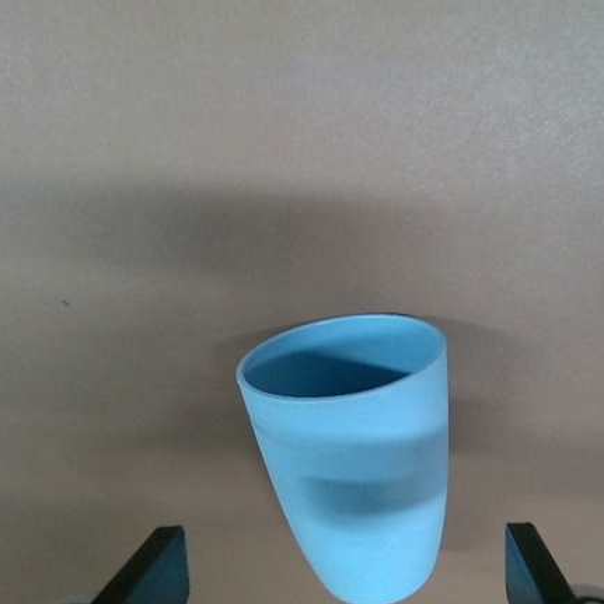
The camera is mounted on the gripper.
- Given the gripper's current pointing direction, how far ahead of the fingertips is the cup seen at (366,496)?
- 3.6 cm
